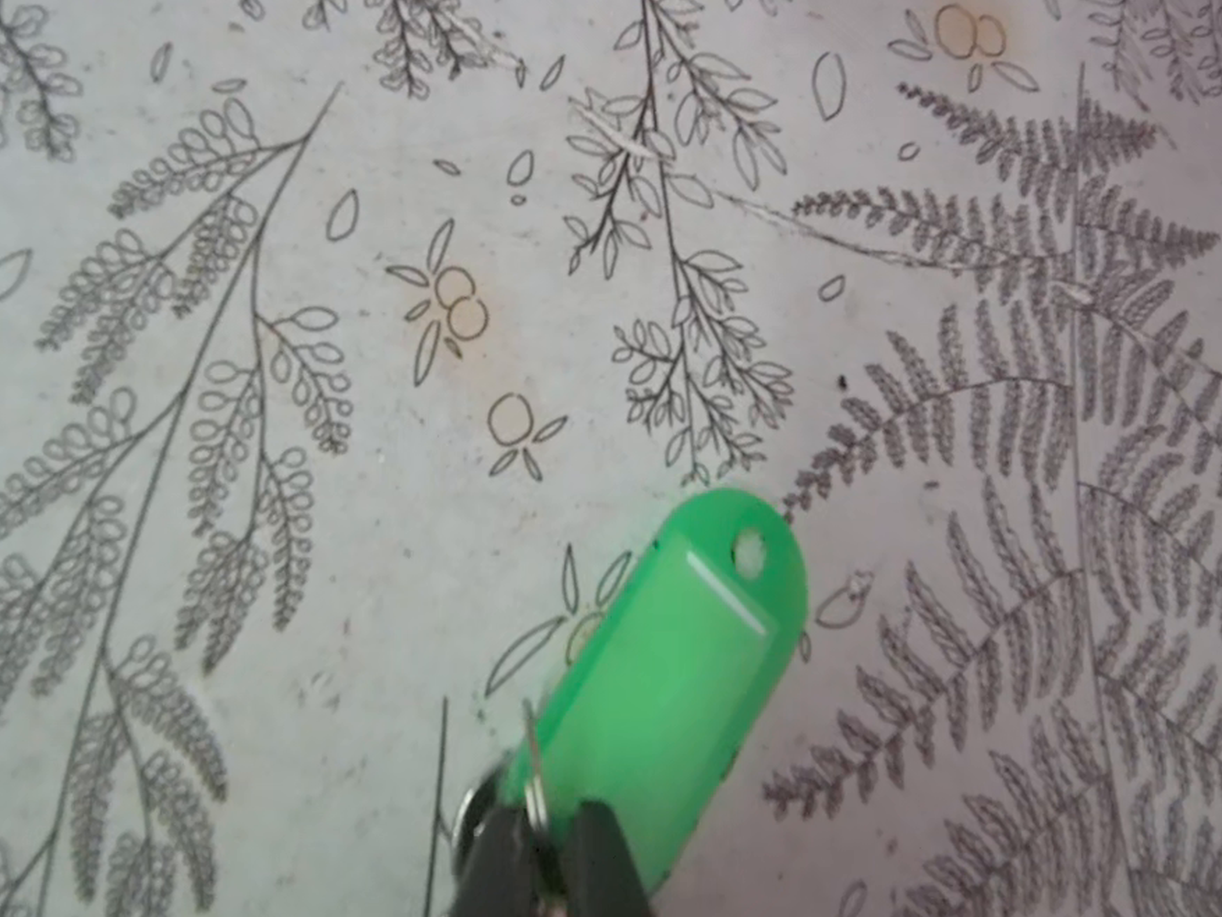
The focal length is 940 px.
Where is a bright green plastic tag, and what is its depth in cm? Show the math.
Position in the image: (661, 696)
Edges: (594, 633), (751, 725)
Span in pixels = sqrt((751 - 594)^2 + (725 - 633)^2) = 182 px
True span: about 2.0 cm
Distance = focal length * true span / span in pixels = 940 * 2.0 / 182 = 10.3 cm
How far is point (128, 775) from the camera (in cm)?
9.4
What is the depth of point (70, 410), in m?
0.100
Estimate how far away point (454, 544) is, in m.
0.109
